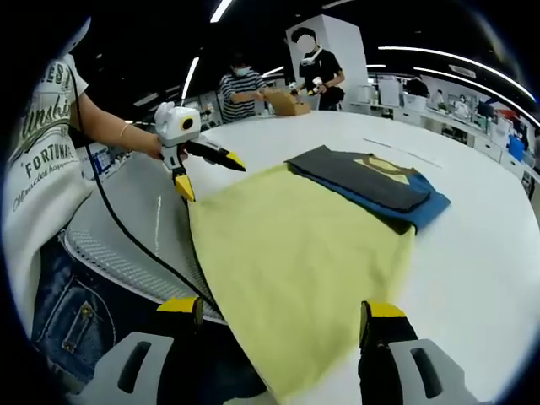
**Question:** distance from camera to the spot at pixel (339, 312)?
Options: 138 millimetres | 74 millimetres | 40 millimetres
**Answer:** 138 millimetres

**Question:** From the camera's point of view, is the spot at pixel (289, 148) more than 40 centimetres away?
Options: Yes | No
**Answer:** Yes

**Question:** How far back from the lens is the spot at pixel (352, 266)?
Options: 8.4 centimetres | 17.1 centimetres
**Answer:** 17.1 centimetres

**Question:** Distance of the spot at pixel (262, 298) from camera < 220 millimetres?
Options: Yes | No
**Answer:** Yes

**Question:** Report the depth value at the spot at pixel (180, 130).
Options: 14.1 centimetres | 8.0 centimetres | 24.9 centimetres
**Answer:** 24.9 centimetres

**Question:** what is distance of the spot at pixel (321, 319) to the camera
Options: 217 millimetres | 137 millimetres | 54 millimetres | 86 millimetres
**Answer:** 137 millimetres

